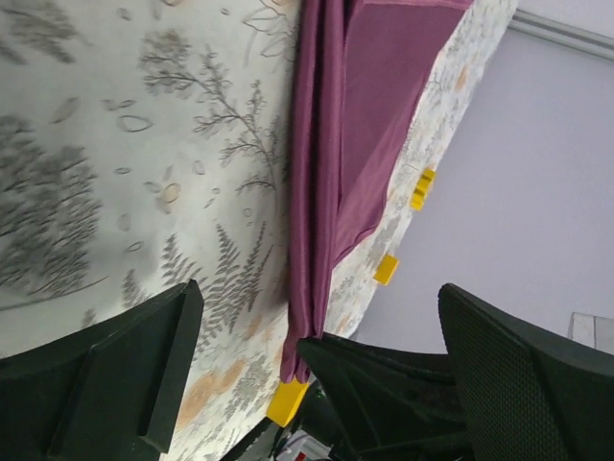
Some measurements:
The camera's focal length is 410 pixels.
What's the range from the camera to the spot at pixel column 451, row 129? 28.8 in, roughly.
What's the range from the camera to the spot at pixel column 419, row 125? 18.5 in, roughly.
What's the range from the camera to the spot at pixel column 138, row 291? 6.0 in, roughly.
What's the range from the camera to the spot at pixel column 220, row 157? 6.2 in, roughly.
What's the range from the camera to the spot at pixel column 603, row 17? 27.6 in, roughly.
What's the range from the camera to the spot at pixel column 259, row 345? 12.4 in, roughly.
